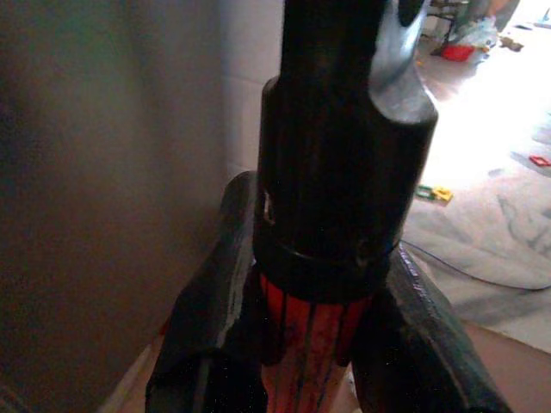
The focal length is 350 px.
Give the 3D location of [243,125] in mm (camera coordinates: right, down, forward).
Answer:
(-79, -183, 803)

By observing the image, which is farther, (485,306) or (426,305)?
(485,306)

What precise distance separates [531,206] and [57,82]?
1428 millimetres

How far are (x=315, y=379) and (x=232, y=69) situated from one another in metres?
0.74

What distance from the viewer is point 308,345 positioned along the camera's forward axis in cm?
6.8

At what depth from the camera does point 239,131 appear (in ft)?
2.68

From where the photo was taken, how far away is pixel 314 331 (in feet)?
0.21

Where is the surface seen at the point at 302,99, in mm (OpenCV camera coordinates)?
(4, -19, 64)

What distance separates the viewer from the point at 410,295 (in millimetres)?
65

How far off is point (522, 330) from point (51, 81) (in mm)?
1069

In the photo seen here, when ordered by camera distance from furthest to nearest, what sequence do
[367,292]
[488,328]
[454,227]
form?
[454,227] → [488,328] → [367,292]

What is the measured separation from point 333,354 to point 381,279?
0.065 feet

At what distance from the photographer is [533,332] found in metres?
0.86

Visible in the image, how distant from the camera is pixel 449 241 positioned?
1.07m

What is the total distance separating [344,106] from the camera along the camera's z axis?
0.203ft

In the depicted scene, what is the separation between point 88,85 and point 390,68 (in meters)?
0.44

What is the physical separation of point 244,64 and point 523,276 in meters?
0.94

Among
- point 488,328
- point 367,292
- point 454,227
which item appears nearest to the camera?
point 367,292

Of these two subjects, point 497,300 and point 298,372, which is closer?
point 298,372

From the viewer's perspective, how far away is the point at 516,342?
0.84 m

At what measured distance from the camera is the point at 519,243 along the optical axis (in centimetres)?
108.4

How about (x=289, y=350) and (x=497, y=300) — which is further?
(x=497, y=300)

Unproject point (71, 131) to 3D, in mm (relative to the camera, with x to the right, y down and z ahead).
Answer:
(-242, -87, 409)
